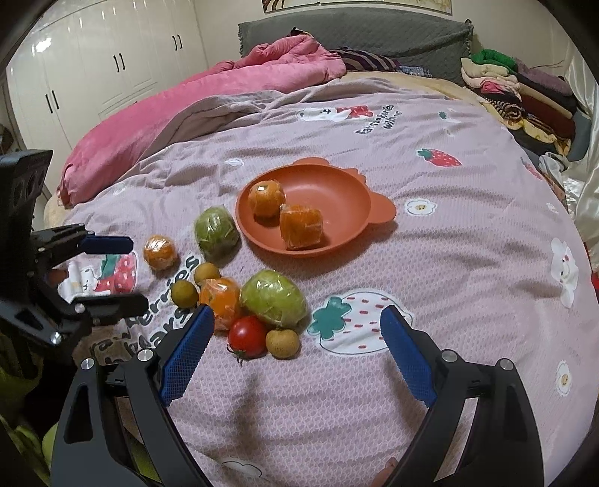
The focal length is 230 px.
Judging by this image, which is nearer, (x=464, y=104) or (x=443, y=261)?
(x=443, y=261)

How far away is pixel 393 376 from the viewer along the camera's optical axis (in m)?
0.123

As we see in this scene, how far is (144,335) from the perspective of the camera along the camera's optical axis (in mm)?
165

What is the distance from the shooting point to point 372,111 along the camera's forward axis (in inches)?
17.78

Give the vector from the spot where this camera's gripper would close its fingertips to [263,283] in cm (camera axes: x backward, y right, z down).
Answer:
(-3.1, -2.4, -1.1)

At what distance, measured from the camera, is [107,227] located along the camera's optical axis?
0.259 meters

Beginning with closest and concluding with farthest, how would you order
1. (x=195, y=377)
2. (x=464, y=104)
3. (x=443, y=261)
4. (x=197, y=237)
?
(x=195, y=377) < (x=443, y=261) < (x=197, y=237) < (x=464, y=104)

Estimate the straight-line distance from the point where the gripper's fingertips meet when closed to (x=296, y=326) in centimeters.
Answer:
4.2

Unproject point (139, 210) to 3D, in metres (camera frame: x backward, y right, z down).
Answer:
(-0.280, -0.233, -0.053)

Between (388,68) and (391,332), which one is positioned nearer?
(391,332)

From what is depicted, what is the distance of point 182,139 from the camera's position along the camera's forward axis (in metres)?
0.417

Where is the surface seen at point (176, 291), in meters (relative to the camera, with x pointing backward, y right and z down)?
(-0.184, -0.108, 0.040)

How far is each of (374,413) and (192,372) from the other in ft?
0.351

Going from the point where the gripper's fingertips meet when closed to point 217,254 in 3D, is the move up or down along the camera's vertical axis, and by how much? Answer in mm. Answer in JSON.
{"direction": "up", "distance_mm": 29}

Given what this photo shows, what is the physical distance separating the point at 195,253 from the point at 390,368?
0.211m

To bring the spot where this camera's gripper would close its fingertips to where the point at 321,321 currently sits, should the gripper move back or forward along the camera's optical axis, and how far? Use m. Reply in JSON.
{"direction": "forward", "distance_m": 0.035}

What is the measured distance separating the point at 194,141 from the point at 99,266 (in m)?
0.307

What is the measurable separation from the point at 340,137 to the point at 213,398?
1.255 ft

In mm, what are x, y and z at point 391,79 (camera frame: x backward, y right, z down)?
(-899, 499, -881)

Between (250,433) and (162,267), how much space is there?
17.9 cm

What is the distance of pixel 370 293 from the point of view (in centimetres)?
16.7

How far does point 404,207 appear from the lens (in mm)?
224

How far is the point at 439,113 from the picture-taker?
0.446 meters

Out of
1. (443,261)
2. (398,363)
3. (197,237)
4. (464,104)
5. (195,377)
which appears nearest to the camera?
(398,363)

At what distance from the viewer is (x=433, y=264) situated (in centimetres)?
17.3

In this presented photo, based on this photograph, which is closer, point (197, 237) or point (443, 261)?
point (443, 261)

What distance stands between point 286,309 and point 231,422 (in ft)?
0.292
